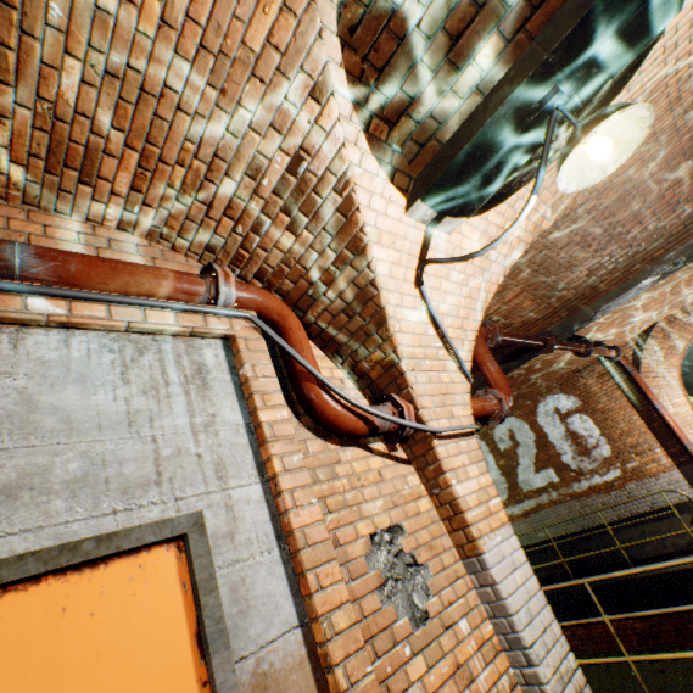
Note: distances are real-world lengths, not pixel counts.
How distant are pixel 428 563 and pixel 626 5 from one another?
3.21 m

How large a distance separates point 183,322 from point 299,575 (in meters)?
1.45

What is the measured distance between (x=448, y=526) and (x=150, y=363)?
223cm

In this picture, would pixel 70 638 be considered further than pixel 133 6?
No

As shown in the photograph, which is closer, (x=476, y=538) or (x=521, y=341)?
(x=476, y=538)

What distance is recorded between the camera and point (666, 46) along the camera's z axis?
268cm

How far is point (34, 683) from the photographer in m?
1.16

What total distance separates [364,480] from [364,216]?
1694 mm

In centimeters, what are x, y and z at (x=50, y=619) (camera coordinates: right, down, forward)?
(-100, 92, 126)

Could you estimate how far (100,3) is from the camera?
5.35ft

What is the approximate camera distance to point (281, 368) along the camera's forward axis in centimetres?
267

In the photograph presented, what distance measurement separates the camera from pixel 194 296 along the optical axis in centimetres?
236

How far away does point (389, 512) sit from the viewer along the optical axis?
99.1 inches

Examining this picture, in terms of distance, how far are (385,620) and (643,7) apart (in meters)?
3.42

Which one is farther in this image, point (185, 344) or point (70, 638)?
point (185, 344)

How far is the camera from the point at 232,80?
198cm

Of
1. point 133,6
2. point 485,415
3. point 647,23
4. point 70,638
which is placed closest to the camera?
point 70,638

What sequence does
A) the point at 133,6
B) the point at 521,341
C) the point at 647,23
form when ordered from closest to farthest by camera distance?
1. the point at 133,6
2. the point at 647,23
3. the point at 521,341

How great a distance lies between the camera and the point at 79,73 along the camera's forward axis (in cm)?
179

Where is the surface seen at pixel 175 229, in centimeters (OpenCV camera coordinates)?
(-112, -76, 256)

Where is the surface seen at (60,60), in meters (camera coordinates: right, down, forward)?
(-1.25, -1.25, 1.73)

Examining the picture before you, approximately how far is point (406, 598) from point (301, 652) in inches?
31.6

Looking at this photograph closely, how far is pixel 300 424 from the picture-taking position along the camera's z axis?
2484mm
